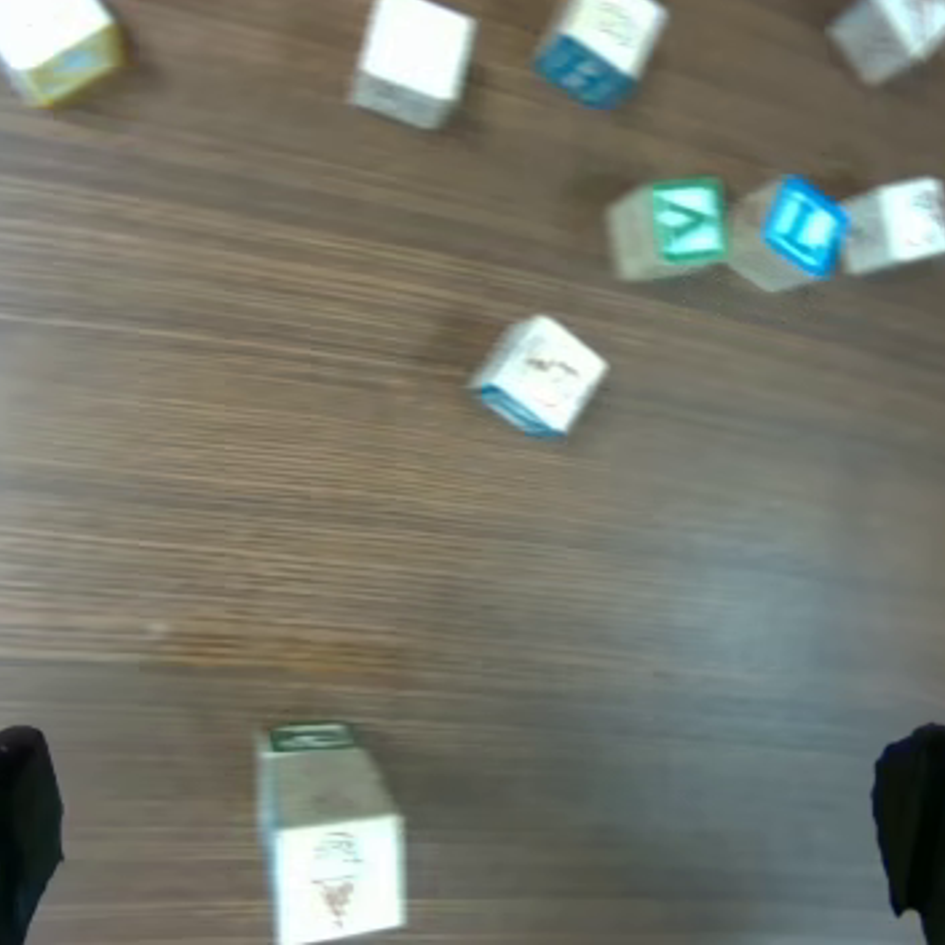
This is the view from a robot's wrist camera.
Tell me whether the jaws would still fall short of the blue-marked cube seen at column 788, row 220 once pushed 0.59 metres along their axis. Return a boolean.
false
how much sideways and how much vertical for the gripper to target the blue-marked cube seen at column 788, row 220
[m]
right: 0.115; up: 0.011
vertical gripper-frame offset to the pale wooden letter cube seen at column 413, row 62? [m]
up: 0.066
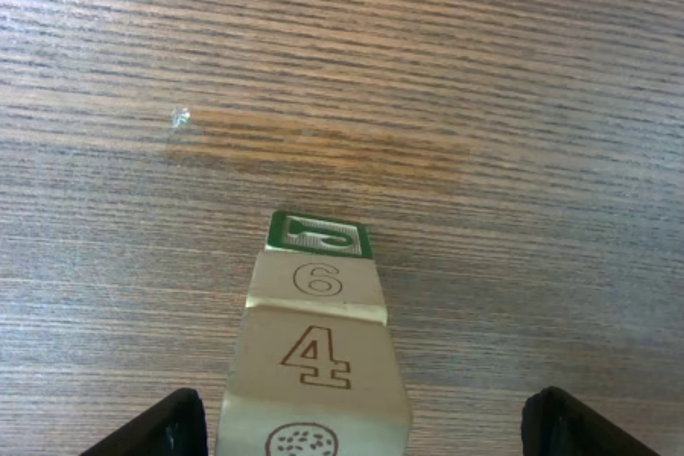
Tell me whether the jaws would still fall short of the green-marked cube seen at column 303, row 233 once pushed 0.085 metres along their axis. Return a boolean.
false
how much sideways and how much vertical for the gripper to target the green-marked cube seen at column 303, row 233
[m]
left: 0.020; up: 0.010
